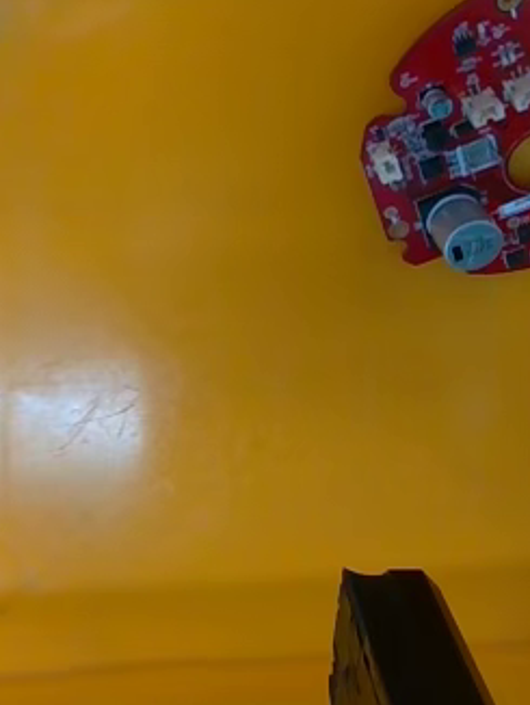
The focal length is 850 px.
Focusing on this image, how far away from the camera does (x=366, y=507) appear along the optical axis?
12.26 inches

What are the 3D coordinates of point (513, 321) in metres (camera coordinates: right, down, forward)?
(0.076, -0.011, 0.275)

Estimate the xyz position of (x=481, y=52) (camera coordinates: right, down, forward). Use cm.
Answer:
(5.4, -7.5, 21.1)

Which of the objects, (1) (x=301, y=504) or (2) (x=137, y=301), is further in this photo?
(1) (x=301, y=504)

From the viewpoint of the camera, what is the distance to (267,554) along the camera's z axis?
0.32 m

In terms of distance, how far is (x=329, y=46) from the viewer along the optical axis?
217 millimetres

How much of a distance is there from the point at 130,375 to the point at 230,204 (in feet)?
0.21

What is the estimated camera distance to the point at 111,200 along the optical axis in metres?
0.23

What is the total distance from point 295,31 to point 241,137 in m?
0.03

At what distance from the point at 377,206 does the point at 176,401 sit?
0.296 ft

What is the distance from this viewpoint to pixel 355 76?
0.731 feet

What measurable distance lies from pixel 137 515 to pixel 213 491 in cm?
2.8

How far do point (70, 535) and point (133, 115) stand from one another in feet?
0.51

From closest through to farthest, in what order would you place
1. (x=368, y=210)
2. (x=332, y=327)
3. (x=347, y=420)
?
1. (x=368, y=210)
2. (x=332, y=327)
3. (x=347, y=420)

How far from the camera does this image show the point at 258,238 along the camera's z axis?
0.25 meters

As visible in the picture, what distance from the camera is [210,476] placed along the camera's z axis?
0.30 m

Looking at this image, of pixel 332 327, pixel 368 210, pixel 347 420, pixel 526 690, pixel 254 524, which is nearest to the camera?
pixel 368 210

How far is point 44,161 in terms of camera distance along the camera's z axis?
8.85 inches

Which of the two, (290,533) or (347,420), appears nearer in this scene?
(347,420)

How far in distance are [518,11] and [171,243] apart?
0.11 m

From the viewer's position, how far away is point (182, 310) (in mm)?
258

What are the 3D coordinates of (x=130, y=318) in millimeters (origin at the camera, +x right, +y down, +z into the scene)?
(-41, -10, 257)

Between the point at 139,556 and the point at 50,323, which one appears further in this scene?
the point at 139,556
